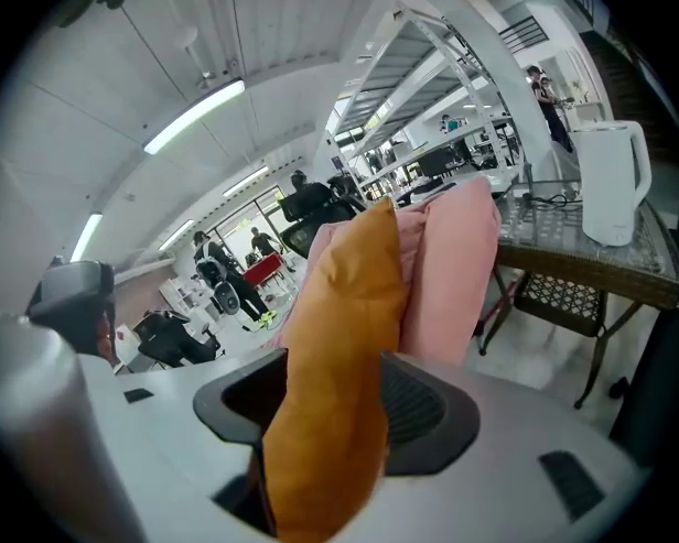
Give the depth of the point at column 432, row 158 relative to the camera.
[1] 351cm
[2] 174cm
[2] 174cm
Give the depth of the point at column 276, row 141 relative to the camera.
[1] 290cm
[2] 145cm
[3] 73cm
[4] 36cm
[1] 290cm
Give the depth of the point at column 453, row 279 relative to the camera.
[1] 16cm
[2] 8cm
[1] 16cm
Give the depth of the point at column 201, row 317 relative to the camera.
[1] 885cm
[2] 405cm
[2] 405cm
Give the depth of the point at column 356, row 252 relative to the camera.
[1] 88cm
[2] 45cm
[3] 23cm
[3] 23cm
